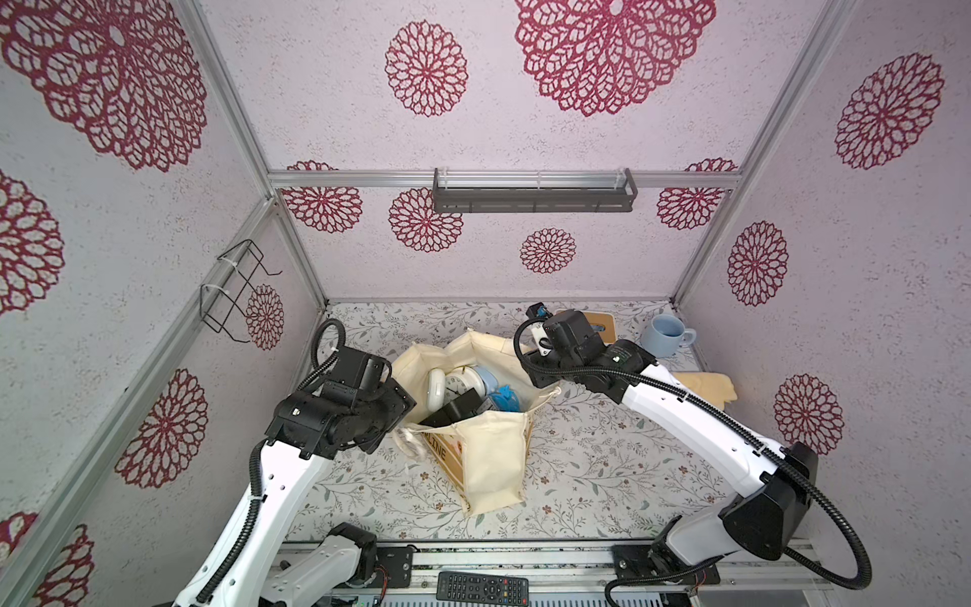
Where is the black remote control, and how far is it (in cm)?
(506, 591), 71.9 cm
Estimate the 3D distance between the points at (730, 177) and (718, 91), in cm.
22.1
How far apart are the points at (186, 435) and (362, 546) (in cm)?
40.2
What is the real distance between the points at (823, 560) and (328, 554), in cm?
95.0
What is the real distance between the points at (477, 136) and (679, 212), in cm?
59.5
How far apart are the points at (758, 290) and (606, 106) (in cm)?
57.5
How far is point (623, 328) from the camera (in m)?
1.16
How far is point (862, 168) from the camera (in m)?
0.67
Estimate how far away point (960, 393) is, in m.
0.54
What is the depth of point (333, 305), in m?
1.24
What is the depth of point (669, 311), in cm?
121.3
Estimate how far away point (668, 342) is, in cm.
107.8
